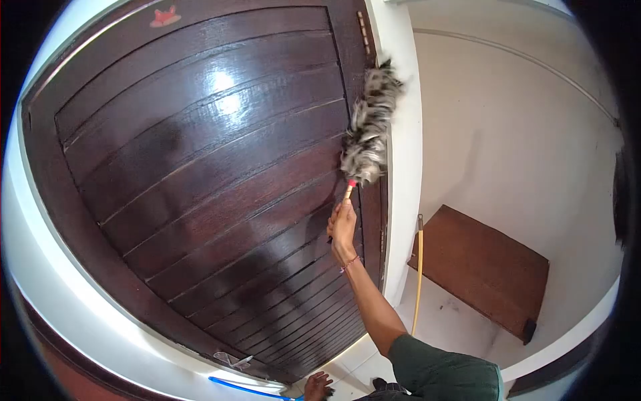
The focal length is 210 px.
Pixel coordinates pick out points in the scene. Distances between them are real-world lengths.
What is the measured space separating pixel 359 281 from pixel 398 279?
84.4cm

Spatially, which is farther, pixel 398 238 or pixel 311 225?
pixel 398 238

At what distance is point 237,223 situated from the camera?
42.1 centimetres

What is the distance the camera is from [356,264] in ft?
1.455

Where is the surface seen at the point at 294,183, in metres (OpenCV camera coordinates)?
(-0.052, -0.036, 0.471)

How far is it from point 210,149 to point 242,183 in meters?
0.096

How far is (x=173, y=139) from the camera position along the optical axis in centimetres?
29.4

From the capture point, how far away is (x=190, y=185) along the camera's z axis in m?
0.337

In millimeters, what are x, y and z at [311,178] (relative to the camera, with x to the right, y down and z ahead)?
(-14, -50, 490)

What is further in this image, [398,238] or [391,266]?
[391,266]

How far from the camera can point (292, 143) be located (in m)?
0.423

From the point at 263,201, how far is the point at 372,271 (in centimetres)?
67.4

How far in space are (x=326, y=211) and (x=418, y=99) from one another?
19.54 inches

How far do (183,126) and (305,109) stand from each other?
25.4cm

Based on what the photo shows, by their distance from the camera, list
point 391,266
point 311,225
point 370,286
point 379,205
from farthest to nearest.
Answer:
point 391,266
point 379,205
point 311,225
point 370,286

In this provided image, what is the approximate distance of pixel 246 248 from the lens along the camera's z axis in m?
0.466

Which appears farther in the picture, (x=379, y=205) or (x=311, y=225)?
(x=379, y=205)

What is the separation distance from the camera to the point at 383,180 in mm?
650

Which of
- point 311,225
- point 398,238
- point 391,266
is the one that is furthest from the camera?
point 391,266

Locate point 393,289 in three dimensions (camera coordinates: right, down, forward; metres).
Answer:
(0.484, 0.572, 1.146)

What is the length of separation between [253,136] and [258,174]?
7.9cm

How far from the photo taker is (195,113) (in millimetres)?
289

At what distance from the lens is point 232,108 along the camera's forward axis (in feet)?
1.069
